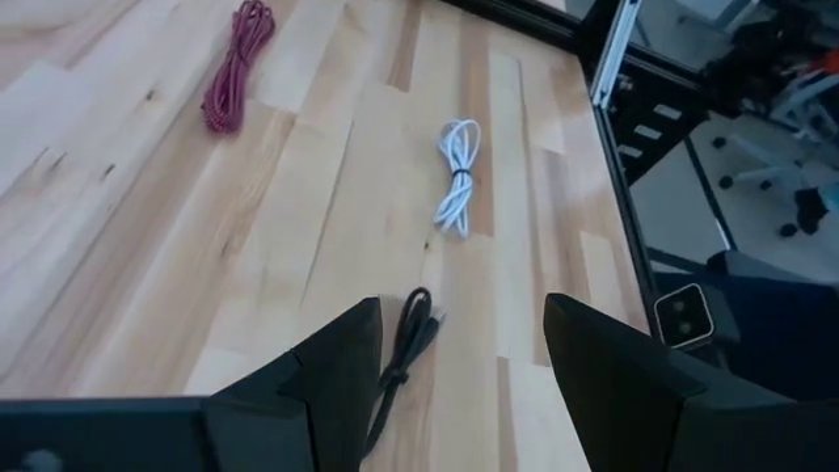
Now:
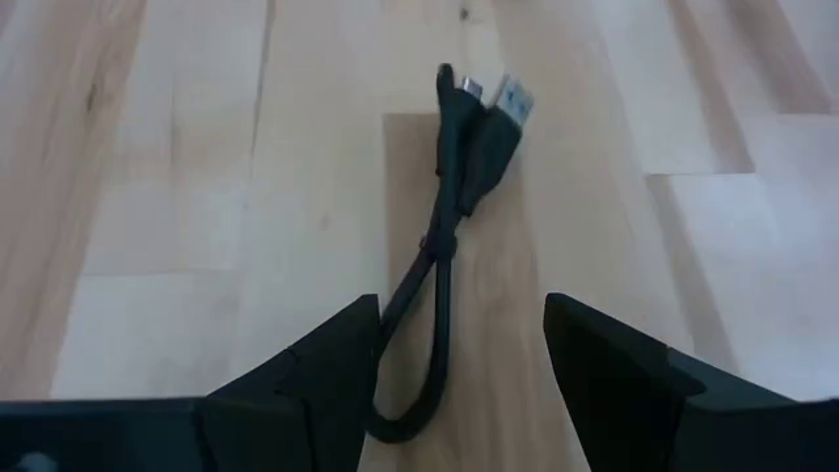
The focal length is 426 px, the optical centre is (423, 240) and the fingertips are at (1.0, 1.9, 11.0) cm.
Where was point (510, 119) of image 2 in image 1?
[435, 320]
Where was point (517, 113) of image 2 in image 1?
[440, 317]
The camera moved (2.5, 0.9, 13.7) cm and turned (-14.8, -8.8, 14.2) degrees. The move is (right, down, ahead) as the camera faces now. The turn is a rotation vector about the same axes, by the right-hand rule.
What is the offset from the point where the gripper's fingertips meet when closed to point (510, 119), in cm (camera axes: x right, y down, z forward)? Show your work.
Match in image 1: (435, 320)
Lens distortion: small
With the camera's turn undone = (435, 320) rotated by (14.8, 8.8, -14.2) degrees = (506, 197)
Disparity in y = 197 − 119 = 78 px
Pixels from centre = 197 − 240 = -43 px
Depth = (focal length × move down − pixels from centre × move ahead) / disparity = (426 × 0.9 − (-43) × 13.7) / 78 = (383.4 − (-589.1)) / 78 = 972.5 / 78 = 12.5 cm
Right of the camera = (x − centre x) × depth / focal length = (510 − 423) × 12.5 / 426 = 2.6 cm
Down from the camera = (y − centre y) × depth / focal length = (119 − 240) × 12.5 / 426 = -3.6 cm
From the fingertips = (right, down, depth) − fingertips = (2.6, -3.6, 12.5) − (1.0, 1.9, 11.0) = (1.6, -5.5, 1.5) cm
Would closing now pinch that exact spot? no
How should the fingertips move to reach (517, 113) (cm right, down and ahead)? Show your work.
Match in image 1: (440, 317)
Lens distortion: small
With the camera's turn undone = (440, 317) rotated by (14.8, 8.8, -14.2) degrees = (511, 193)
Disparity in y = 193 − 113 = 80 px
Pixels from centre = 193 − 240 = -47 px
Depth = (focal length × move down − pixels from centre × move ahead) / disparity = (426 × 0.9 − (-47) × 13.7) / 80 = (383.4 − (-643.9)) / 80 = 1027.3 / 80 = 12.8 cm
Right of the camera = (x − centre x) × depth / focal length = (517 − 423) × 12.8 / 426 = 2.8 cm
Down from the camera = (y − centre y) × depth / focal length = (113 − 240) × 12.8 / 426 = -3.8 cm
From the fingertips = (right, down, depth) − fingertips = (2.8, -3.8, 12.8) − (1.0, 1.9, 11.0) = (1.8, -5.7, 1.8) cm
Would closing now pinch that exact spot? no
